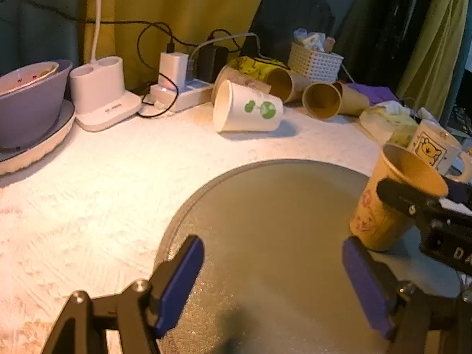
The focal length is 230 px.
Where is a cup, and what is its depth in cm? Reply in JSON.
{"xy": [241, 108], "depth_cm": 28.2}
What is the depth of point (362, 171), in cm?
32.0
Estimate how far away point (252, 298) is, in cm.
14.6
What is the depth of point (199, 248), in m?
0.11
